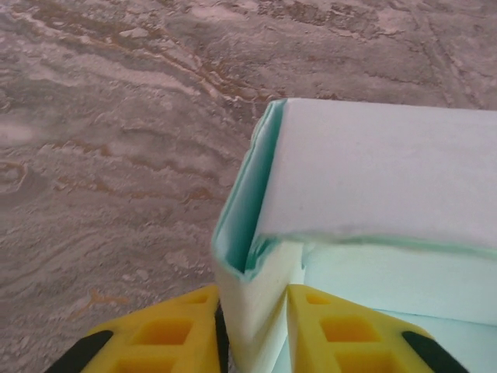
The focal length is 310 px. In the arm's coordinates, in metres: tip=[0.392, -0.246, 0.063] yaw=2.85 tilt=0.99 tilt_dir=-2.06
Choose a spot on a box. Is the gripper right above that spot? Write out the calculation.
Box: pixel (380, 167)
Going straight down, the gripper lands at: (256, 301)
Gap right in the picture ≈ 0.016 m
Gap up in the picture ≈ 0.021 m
Picture right, in the arm's axes = (cos(yaw), sin(yaw)) = (cos(2.85), sin(2.85)) = (-0.958, 0.287)
Picture up, in the arm's axes = (-sin(yaw), cos(yaw)) = (-0.287, -0.958)
Move = gap right * picture right + gap up * picture up = 0.016 * (-0.958, 0.287) + 0.021 * (-0.287, -0.958) = (-0.021, -0.016) m
Target = tip + move = (0.392, -0.246) + (-0.021, -0.016) = (0.371, -0.262) m
Distance to move = sqrt((-0.021)^2 + (-0.016)^2) = 0.026 m
Lined up (within 0.02 m)? 0.026 >= 0.02, so no
